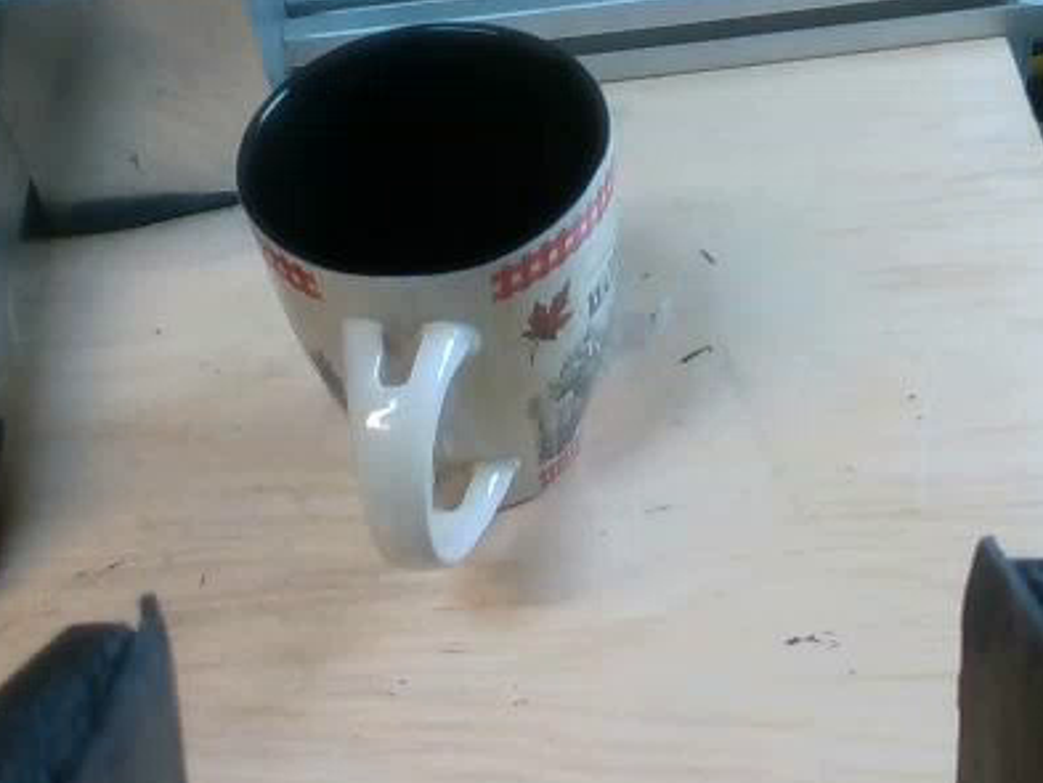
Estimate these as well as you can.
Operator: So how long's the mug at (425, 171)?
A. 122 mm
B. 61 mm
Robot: A
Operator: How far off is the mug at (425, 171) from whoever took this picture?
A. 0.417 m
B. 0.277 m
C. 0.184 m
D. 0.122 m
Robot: A
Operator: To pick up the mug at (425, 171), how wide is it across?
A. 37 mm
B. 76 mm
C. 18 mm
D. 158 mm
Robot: B
